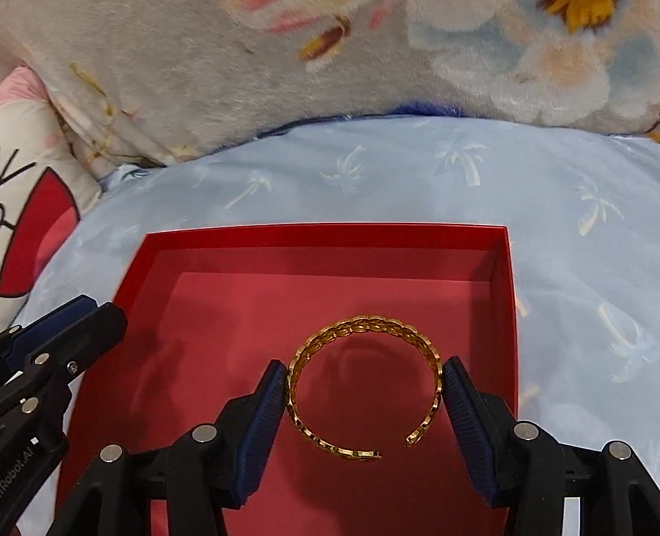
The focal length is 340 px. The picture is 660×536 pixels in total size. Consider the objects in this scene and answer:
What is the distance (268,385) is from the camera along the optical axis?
9.7 centimetres

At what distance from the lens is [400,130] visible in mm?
261

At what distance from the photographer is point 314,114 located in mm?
311

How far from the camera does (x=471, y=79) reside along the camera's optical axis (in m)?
0.226

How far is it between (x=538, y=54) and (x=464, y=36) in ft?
0.194

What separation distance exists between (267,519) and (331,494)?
0.040 metres

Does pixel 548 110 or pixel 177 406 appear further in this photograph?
pixel 548 110

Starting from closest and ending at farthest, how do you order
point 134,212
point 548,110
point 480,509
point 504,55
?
point 480,509
point 504,55
point 548,110
point 134,212

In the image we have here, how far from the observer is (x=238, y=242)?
0.210m

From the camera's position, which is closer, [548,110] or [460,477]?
[460,477]

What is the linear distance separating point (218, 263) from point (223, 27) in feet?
0.665

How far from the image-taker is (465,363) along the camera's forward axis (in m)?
0.162

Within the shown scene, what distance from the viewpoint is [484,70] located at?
214 millimetres

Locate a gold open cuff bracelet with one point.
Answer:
(364, 325)

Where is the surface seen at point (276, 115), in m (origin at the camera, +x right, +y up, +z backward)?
(-0.058, 0.157, -0.321)

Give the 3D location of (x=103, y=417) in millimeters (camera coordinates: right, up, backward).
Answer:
(-160, -99, -177)

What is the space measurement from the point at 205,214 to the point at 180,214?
0.038 meters

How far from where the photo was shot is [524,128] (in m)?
0.230
